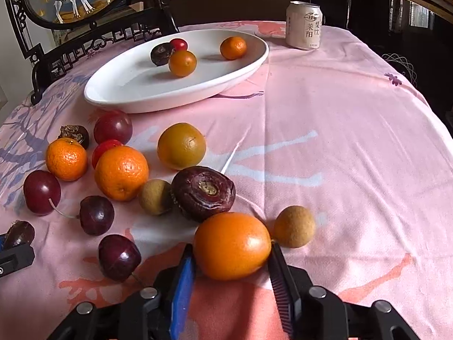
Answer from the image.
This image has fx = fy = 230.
Does the yellowish fruit at pixel (295,225) fit in 0.9 cm of space side to side?
(1) Yes (2) No
Answer: 2
Please estimate how far the cherry at pixel (120,257) lies from the pale drink can at pixel (303,16).
(1) 86 cm (2) 41 cm
Answer: 2
Is the white plate at pixel (128,83) nearer the camera than the yellowish fruit at pixel (295,225), or is it the reverse?
(1) the white plate (2) the yellowish fruit
Answer: 2
When you look at this photo, can you tell me which of the two, the pale drink can at pixel (303,16) or the cherry at pixel (120,257), is positioned farther away from the camera that took it?
(1) the pale drink can (2) the cherry
Answer: 1
